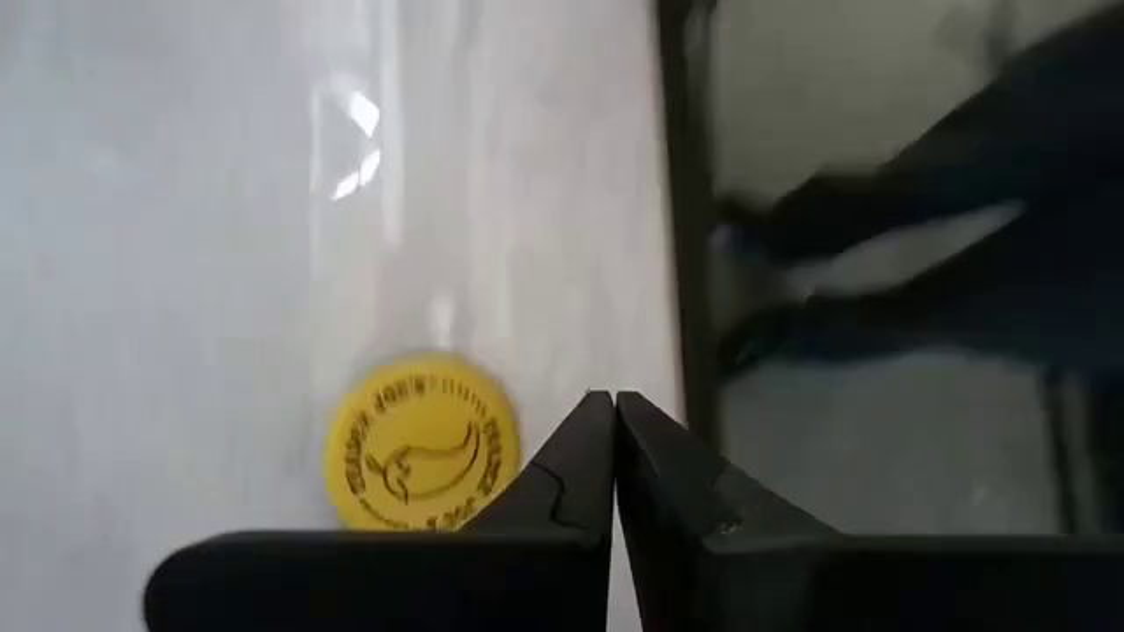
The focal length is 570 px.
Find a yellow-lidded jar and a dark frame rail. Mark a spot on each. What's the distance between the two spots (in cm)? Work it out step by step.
Yellow-lidded jar: pixel (424, 464), depth ≈ 14.1 cm
Dark frame rail: pixel (685, 211), depth ≈ 29.4 cm
Difference across the image ≈ 13.4 cm
Depth difference = 29.4 - 14.1 = 15.3 cm
Total distance = sqrt(difference across the image^2 + depth difference^2) = sqrt(13.4^2 + 15.3^2) = 20.3 cm
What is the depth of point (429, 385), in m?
0.143
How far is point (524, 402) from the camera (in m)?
0.263
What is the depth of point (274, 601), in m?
0.034
